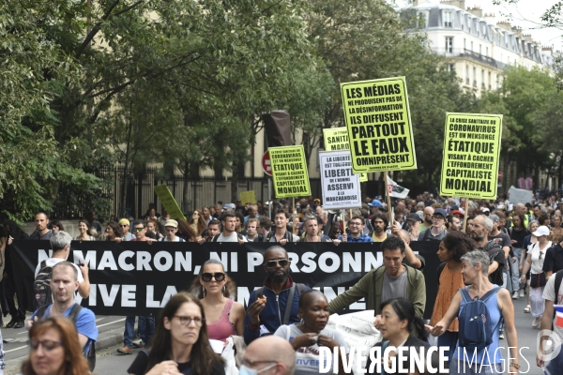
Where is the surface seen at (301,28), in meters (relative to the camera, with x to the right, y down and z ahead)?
(0.39, -3.10, 19.25)

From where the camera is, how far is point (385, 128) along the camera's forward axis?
436 inches

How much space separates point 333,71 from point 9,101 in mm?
26930

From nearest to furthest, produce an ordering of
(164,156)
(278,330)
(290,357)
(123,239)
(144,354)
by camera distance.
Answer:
1. (290,357)
2. (144,354)
3. (278,330)
4. (123,239)
5. (164,156)

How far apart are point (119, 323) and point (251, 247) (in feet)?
13.2

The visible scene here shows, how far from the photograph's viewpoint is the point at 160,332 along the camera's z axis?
193 inches

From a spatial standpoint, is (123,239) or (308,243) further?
(123,239)

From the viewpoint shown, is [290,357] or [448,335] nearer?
[290,357]

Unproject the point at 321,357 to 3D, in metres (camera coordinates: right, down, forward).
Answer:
(0.22, 0.96, 5.55)

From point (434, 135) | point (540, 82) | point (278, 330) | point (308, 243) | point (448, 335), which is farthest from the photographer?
point (540, 82)

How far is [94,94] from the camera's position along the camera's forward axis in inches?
809

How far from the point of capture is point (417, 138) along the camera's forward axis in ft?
178

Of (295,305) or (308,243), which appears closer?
(295,305)

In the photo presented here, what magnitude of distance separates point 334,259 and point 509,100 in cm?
6915

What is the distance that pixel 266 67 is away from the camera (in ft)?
61.9

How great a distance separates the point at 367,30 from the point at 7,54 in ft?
83.2

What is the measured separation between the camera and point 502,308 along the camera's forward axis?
6770 mm

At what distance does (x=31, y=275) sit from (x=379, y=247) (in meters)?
4.13

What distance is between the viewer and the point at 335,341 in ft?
18.4

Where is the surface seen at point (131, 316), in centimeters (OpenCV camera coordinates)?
(-176, 152, 1160)

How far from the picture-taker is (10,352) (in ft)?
38.3

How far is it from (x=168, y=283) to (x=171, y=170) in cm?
2341

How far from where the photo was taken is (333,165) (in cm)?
1534
